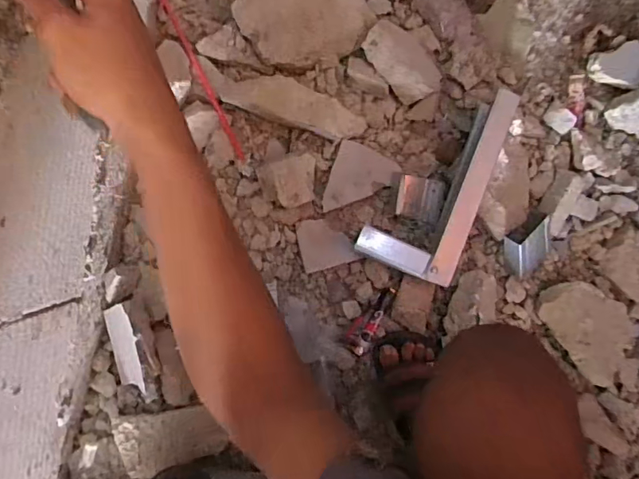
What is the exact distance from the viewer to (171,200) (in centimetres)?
32.7

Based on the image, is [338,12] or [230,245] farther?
[338,12]

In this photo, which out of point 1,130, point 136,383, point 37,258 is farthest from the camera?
point 136,383

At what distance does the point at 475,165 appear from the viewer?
2.146 feet

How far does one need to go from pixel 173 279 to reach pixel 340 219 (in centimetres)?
44.3

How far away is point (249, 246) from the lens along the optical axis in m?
0.754

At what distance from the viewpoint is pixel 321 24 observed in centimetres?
70.8

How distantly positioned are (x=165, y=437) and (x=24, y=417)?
0.190 meters

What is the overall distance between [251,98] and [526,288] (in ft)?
1.702

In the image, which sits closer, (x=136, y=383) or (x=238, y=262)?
(x=238, y=262)

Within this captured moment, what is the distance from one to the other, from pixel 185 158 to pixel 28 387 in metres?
0.359

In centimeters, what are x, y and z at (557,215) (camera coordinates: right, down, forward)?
(38.0, -3.9, 74.7)

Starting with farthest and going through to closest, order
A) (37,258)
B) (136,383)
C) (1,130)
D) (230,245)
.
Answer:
(136,383), (37,258), (1,130), (230,245)

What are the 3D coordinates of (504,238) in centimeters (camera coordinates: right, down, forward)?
(28.6, -0.2, 73.1)

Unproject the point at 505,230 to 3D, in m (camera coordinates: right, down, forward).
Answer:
(0.289, -0.014, 0.732)

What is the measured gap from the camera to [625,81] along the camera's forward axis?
29.19 inches

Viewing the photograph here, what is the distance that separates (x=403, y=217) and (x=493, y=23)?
35.5 centimetres

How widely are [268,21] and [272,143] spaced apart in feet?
0.567

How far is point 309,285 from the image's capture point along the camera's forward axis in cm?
76.6

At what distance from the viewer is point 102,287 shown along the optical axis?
2.221ft

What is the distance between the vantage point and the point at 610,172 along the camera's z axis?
2.509 feet

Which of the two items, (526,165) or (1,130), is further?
(526,165)

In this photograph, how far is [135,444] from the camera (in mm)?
656
